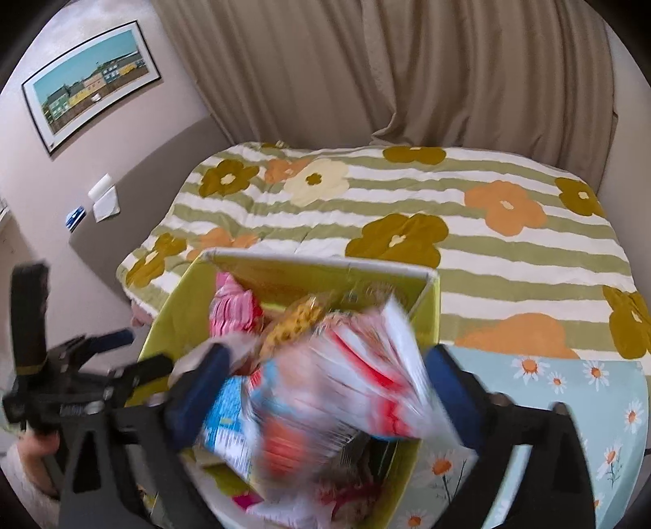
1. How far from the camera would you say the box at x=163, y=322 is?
It's 0.238 m away.
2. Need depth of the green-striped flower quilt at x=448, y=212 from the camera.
The green-striped flower quilt at x=448, y=212 sits about 0.664 m away.
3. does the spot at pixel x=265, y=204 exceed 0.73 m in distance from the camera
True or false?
True
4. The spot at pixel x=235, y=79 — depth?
Depth: 1.008 m.
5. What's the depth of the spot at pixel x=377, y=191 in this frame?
Close to 0.813 m.
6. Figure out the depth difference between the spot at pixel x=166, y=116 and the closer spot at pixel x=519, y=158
Roughly 0.247 m farther from the camera.
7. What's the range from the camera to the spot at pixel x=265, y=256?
I'd estimate 0.270 m.
